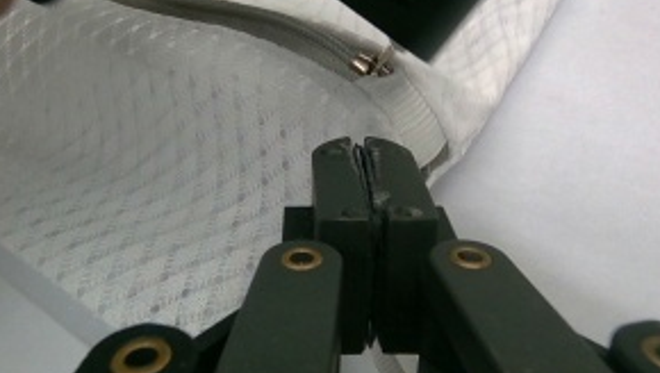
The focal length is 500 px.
Point [162, 151] appears at a camera distance of 15 cm.
Point [87, 178] lies at roughly 15 cm from the camera.
The front-to-back separation from point [365, 326] back to point [535, 160] is 6 cm.
Point [629, 217] sits 13 cm from the camera.
The camera depth at point [342, 196] is 8 cm.
The Euclidean distance from point [342, 196] to point [365, 326] measures 2 cm.
The range from the camera to point [563, 98] is 15 cm.
Point [563, 98] lies at a distance from point [629, 217] of about 4 cm.
